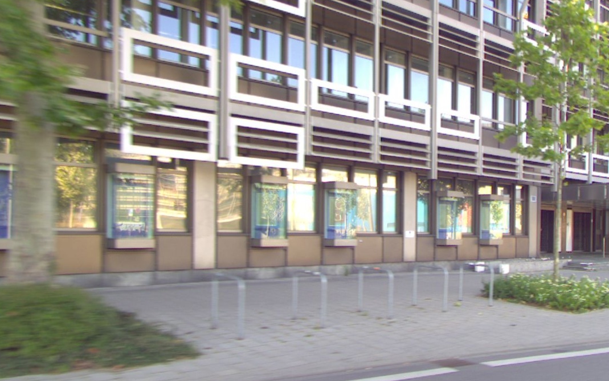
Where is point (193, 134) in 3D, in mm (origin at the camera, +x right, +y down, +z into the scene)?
(-2597, -1255, 13945)

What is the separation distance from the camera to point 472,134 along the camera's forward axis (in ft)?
64.4

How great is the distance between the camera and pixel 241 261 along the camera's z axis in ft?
50.9

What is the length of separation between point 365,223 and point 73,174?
8538 mm

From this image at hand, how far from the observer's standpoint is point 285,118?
50.3ft

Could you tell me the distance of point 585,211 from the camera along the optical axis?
32.0 metres

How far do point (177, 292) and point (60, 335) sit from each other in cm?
567

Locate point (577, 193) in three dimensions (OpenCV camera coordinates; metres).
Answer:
(12.29, 0.07, 24.37)

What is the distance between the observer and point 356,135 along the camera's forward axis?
658 inches

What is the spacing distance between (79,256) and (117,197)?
5.15 feet

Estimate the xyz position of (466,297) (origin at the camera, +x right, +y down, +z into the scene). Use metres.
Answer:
(3.66, 2.31, 12.34)

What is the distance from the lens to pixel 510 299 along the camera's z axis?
1236 cm

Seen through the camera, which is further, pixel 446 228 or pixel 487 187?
pixel 487 187

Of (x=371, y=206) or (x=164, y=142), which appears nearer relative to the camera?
(x=164, y=142)

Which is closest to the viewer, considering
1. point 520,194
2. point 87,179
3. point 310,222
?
point 87,179

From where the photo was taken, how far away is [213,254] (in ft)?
49.6

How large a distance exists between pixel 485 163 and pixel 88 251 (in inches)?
521

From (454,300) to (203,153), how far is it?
6.78m

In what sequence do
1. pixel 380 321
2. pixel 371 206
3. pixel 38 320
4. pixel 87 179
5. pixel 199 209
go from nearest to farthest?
1. pixel 38 320
2. pixel 380 321
3. pixel 87 179
4. pixel 199 209
5. pixel 371 206

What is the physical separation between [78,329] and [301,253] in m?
10.1

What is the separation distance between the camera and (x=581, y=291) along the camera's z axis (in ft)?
38.2

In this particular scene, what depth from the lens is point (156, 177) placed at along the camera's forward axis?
1446 centimetres

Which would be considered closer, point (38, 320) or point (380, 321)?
point (38, 320)
